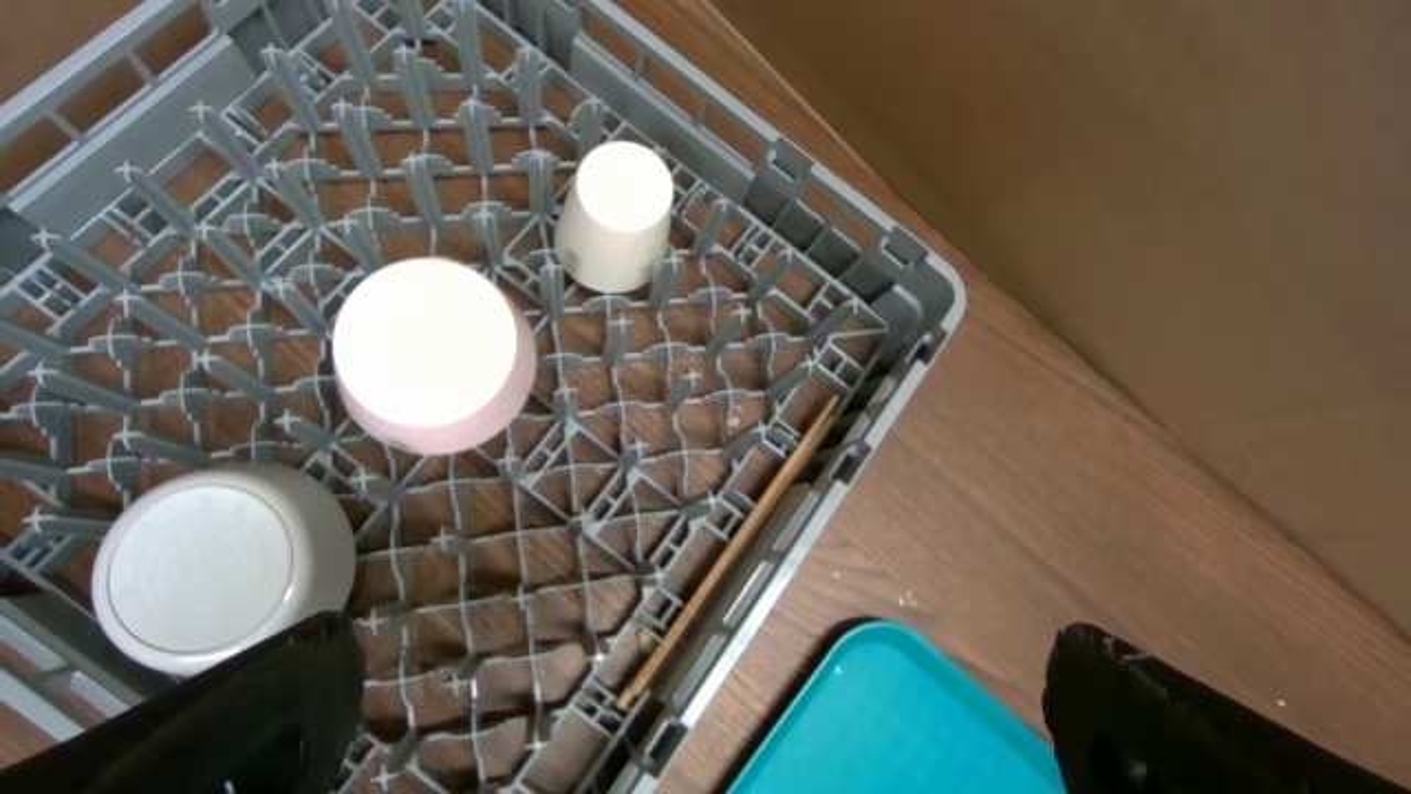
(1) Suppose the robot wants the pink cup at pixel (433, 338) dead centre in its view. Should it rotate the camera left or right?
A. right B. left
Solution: B.
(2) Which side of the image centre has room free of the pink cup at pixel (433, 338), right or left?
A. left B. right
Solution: B.
